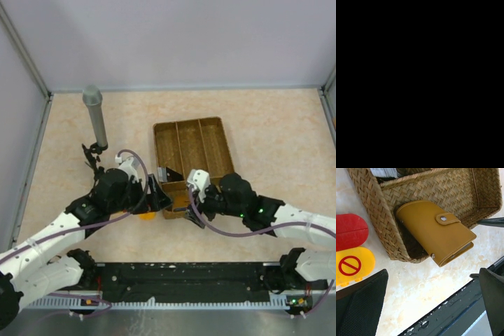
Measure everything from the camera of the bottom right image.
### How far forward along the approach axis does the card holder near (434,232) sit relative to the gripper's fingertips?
2.9 in

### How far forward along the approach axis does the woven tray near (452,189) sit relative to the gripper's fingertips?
8.3 in

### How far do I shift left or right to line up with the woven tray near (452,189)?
right: 1.4 in

